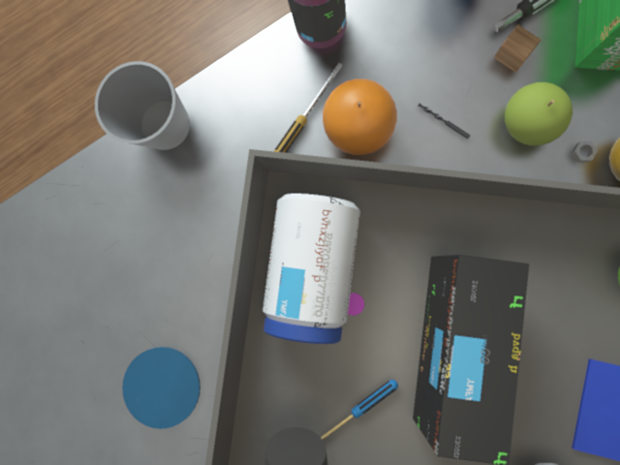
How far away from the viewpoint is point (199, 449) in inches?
20.59

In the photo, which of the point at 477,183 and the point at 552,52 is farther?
the point at 552,52

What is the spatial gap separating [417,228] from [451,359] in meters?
0.155

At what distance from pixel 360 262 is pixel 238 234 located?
0.447 ft

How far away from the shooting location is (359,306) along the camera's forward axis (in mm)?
512

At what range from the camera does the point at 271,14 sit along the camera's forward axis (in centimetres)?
118.3

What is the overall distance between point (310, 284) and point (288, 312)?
0.032 meters

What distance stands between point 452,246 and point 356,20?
26.8 centimetres

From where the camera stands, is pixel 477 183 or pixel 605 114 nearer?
pixel 477 183

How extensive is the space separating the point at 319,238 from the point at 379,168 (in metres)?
0.085

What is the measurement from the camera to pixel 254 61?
0.550 m

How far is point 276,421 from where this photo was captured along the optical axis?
514 millimetres

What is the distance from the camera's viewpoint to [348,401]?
508 mm

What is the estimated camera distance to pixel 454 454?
399mm

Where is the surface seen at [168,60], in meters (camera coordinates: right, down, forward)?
(-0.347, -0.420, 1.202)

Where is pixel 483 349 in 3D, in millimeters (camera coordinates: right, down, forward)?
(143, 96, 405)

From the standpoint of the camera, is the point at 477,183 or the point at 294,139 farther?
the point at 294,139

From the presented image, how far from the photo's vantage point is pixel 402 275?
51.2cm

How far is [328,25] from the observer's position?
497 mm

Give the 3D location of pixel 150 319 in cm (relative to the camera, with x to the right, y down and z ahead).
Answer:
(-17.5, 9.5, 53.9)

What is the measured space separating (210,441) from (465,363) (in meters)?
0.237
